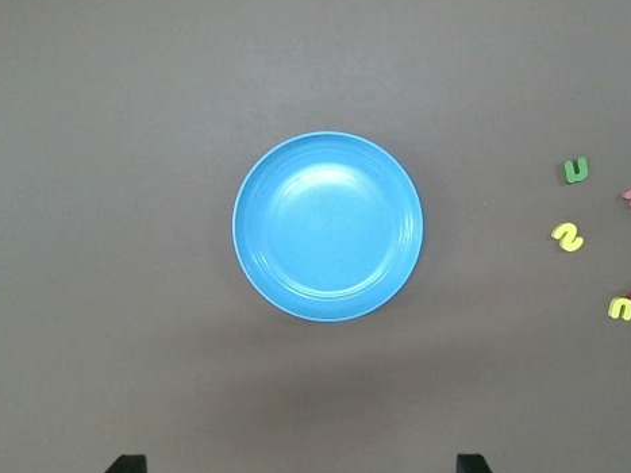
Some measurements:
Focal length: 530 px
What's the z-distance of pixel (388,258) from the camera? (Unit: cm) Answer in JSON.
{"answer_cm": 56}
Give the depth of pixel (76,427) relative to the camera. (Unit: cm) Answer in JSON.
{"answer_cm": 60}
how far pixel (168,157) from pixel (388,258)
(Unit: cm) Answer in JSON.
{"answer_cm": 26}
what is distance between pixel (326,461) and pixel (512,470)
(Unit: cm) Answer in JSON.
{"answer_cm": 22}
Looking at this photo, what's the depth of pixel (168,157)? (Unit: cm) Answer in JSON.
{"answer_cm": 57}
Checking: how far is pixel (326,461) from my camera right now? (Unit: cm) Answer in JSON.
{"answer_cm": 59}
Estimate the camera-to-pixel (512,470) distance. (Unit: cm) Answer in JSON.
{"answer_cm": 59}
